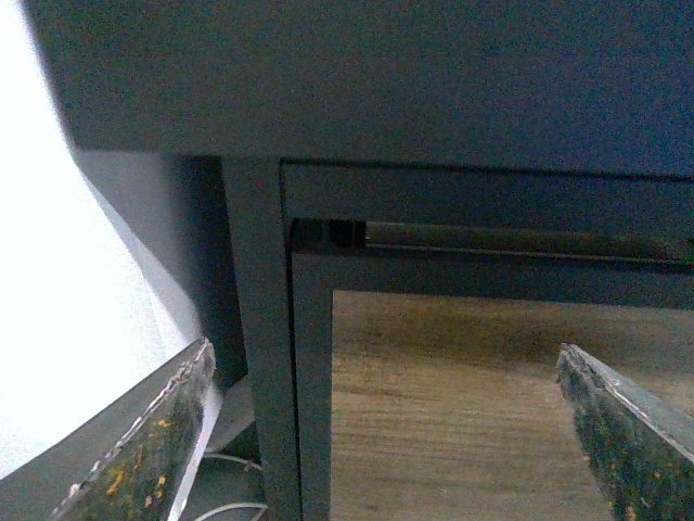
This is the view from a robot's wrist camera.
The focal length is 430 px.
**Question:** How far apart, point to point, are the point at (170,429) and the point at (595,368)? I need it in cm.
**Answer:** 9 cm

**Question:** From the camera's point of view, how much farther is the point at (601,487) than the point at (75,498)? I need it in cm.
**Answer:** 3 cm

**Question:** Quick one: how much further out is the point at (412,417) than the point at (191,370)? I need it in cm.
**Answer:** 26 cm

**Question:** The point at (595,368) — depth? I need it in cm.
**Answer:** 9 cm

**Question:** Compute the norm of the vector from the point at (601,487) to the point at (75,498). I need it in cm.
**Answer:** 9 cm

